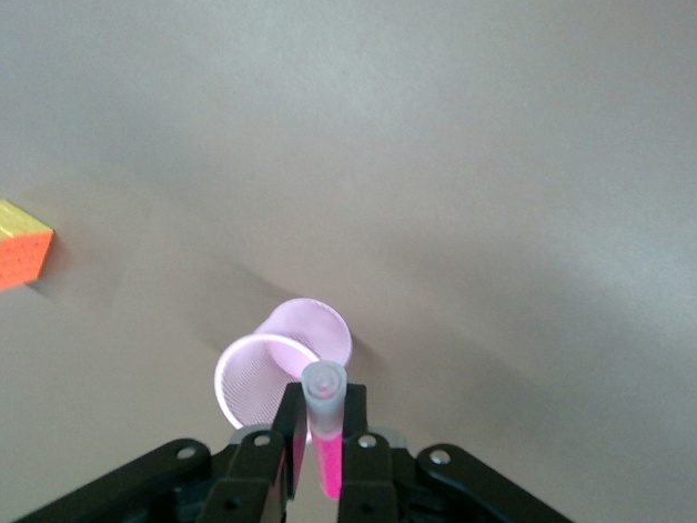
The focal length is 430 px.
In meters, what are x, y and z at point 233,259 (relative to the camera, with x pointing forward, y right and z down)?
(0.393, -0.105, -0.002)

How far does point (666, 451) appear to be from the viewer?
14.33 inches

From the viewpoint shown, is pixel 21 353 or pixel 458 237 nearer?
pixel 458 237

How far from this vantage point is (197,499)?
0.351 ft

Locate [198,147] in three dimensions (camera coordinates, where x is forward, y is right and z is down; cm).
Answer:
(37.5, -13.1, -10.0)

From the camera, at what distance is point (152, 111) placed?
37.5 cm

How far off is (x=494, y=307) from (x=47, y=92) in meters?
0.44

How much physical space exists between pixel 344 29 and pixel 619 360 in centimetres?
35.0

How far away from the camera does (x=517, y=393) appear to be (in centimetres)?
37.5

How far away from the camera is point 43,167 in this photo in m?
0.41

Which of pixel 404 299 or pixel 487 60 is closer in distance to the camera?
pixel 487 60

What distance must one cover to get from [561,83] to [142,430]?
50.6 centimetres

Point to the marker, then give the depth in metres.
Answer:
(325, 386), 0.146 metres

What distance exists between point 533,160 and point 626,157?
0.07 m

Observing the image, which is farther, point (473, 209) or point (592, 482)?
point (592, 482)

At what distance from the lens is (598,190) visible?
0.33m

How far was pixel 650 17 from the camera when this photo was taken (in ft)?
0.98

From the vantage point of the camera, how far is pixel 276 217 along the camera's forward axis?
1.237ft
